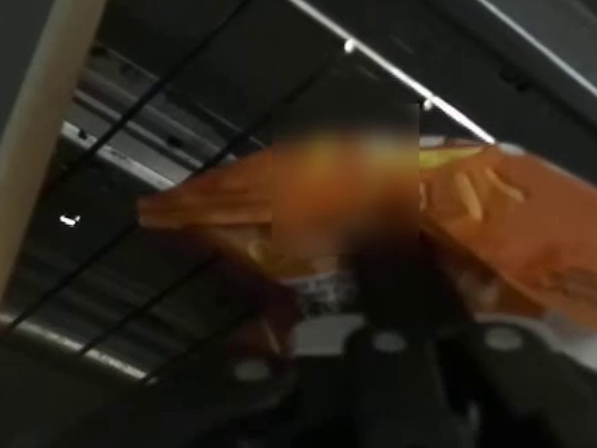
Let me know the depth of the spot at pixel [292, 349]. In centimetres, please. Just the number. 13.8
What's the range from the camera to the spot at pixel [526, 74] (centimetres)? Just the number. 26.6
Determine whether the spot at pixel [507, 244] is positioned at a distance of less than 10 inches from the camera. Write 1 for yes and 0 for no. 1
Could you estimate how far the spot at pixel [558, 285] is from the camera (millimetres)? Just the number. 153
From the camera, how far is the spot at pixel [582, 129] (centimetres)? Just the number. 28.3
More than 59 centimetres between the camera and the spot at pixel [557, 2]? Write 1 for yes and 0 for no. 0
